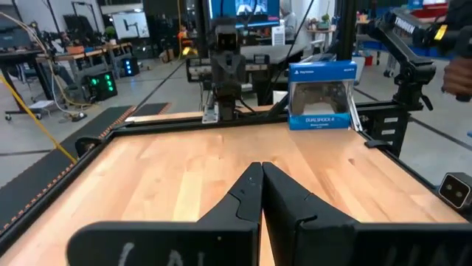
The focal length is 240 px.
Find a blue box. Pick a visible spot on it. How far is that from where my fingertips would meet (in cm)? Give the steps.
Where the fingertips would meet: pixel (260, 177), depth: about 11.0 cm
Blue box: pixel (320, 80), depth: about 64.0 cm
Ahead = object depth - fingertip depth = 64.0 - 11.0 = 53.0 cm
Right of the fingertips: about 21.1 cm
Down from the fingertips: about -16.7 cm
Distance = sqrt(ahead^2 + right^2 + down^2) = sqrt(53.0^2 + 21.1^2 + (-16.7)^2) = 59.4 cm
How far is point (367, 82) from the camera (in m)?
4.221
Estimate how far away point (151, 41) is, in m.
5.662
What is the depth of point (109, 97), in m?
4.518
